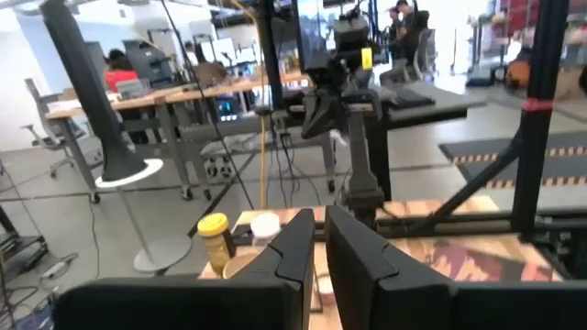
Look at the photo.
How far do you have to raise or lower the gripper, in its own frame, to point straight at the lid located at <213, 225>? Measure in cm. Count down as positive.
19.5

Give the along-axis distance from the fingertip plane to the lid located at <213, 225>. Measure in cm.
32.3

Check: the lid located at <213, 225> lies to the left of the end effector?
Yes.

